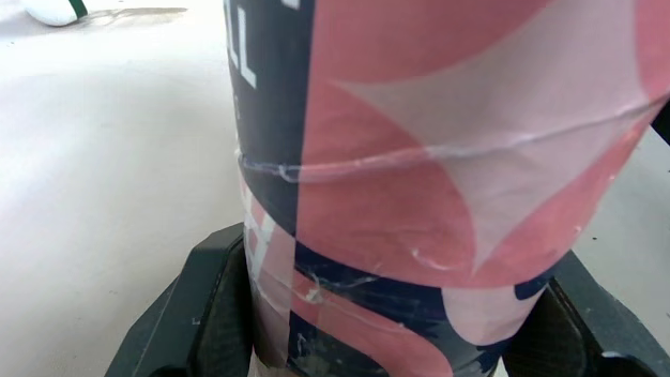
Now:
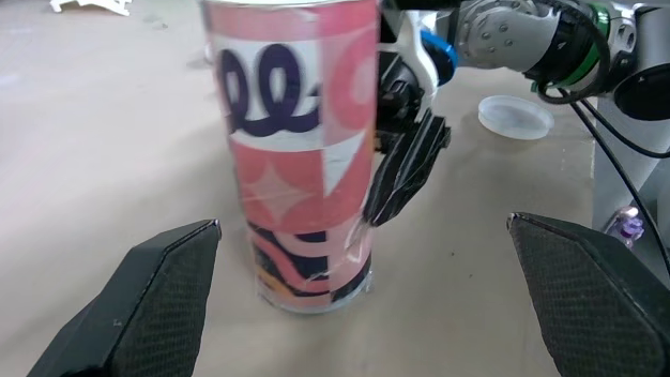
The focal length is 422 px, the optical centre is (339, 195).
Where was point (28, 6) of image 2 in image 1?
out of view
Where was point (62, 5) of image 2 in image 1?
out of view
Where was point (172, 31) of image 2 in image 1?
out of view
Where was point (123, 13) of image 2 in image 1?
out of view
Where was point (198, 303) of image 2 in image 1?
on the gripper
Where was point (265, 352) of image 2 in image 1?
out of view
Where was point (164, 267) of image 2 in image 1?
on the gripper
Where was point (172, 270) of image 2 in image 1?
on the gripper
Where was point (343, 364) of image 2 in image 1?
out of view
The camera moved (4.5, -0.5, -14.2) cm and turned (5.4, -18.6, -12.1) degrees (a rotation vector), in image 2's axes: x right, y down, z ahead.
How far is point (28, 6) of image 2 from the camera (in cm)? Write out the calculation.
Same point in image 1: out of view, so can't triangulate
Depth by eye ~ 51.3 cm
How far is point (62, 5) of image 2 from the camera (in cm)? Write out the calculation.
Same point in image 1: out of view, so can't triangulate
Depth by eye ~ 52.8 cm
